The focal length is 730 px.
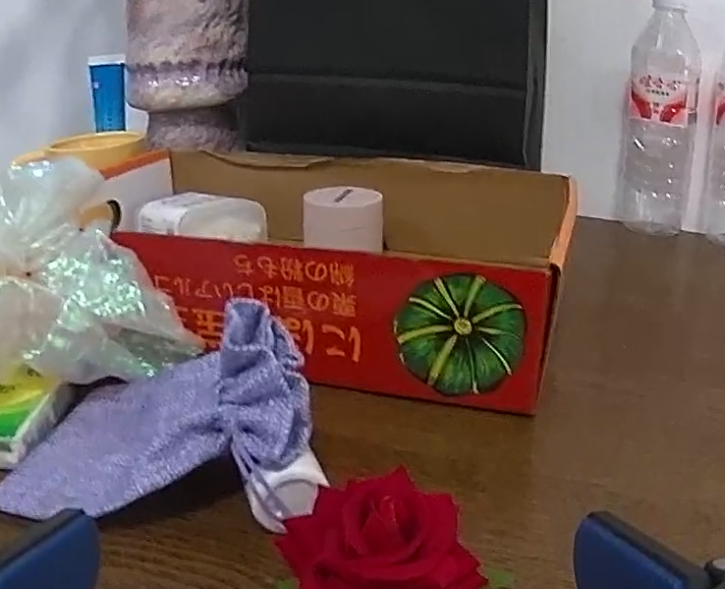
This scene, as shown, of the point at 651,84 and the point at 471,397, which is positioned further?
the point at 651,84

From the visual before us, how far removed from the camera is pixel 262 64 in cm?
62.8

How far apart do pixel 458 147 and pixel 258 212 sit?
17.8cm

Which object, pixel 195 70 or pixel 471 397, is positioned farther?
pixel 195 70

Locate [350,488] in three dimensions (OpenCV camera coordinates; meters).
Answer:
(-0.004, 0.061, 0.226)

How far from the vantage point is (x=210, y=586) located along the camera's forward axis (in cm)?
22.4

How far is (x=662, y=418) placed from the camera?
329 millimetres

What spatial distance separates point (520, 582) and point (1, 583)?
18.4 cm

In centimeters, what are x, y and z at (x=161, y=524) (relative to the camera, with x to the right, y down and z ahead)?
(-7.4, 8.4, 25.3)

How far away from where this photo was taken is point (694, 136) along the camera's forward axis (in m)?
0.599

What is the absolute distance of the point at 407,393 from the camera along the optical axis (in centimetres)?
34.0

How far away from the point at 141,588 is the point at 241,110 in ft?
1.924

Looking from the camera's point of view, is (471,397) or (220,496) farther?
(471,397)

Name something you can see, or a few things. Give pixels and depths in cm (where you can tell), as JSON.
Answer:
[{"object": "purple pouch", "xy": [163, 432]}, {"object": "red box", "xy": [367, 323], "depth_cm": 33.2}]

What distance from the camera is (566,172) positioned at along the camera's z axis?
0.686 meters

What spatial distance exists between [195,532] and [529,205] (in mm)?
352

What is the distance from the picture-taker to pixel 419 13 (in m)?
0.562

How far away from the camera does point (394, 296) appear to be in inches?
12.70
